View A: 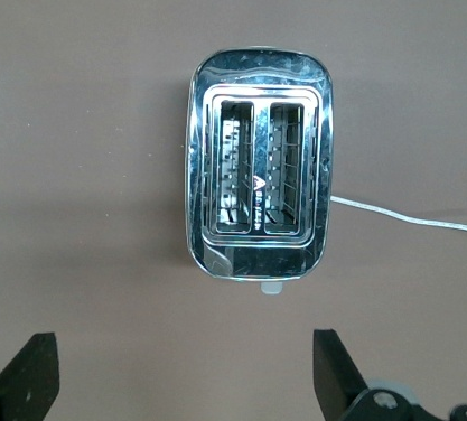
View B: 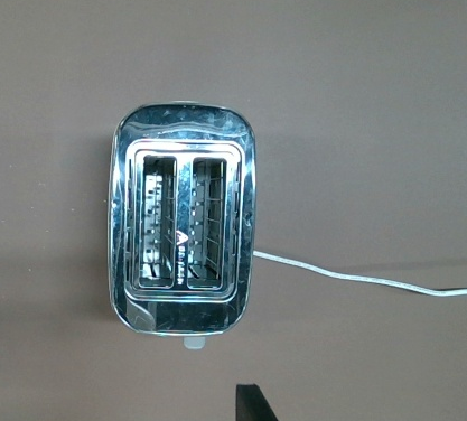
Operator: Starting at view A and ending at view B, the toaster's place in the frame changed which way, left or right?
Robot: Left
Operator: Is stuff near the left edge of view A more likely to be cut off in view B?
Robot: Yes
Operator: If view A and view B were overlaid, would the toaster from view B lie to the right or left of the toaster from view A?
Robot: Left
